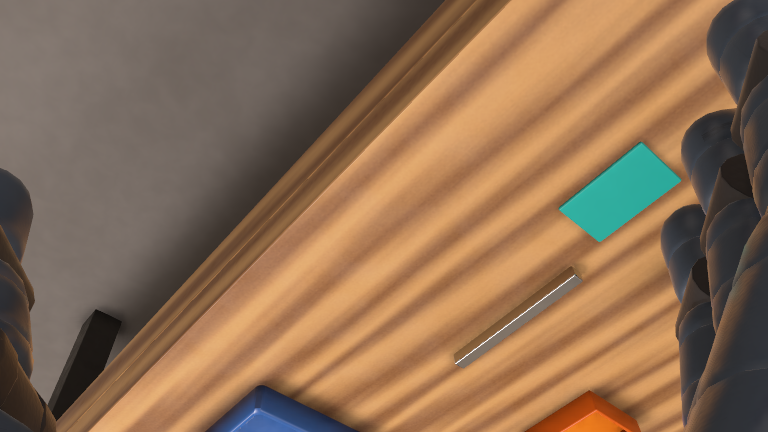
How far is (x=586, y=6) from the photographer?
1.579 feet

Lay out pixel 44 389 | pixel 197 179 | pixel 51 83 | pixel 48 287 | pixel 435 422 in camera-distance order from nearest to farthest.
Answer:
1. pixel 435 422
2. pixel 51 83
3. pixel 197 179
4. pixel 48 287
5. pixel 44 389

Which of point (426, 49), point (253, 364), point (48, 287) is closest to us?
point (426, 49)

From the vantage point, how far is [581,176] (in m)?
0.57

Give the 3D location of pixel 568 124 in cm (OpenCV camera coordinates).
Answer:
(15.0, -7.4, 53.9)

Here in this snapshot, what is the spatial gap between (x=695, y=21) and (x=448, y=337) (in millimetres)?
369

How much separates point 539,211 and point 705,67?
17.4 centimetres

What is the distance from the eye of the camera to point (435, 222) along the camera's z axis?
1.947 feet

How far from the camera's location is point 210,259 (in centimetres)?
73.3

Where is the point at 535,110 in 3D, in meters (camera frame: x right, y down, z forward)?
(0.121, -0.084, 0.530)

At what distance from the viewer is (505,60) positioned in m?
0.50

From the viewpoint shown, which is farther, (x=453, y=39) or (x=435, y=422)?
(x=435, y=422)

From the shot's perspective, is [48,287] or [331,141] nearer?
[331,141]

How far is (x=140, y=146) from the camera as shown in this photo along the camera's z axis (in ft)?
4.44

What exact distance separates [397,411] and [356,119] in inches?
13.66

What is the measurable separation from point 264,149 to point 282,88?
5.71 inches

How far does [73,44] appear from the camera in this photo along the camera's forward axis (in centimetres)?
122.0

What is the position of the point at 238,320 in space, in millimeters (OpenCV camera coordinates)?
(-144, 103, 656)

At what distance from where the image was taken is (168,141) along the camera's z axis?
4.427 ft

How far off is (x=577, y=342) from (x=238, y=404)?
0.37 meters

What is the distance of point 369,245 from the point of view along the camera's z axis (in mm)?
606

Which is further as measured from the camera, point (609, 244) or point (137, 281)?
point (137, 281)

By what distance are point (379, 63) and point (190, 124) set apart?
398 mm
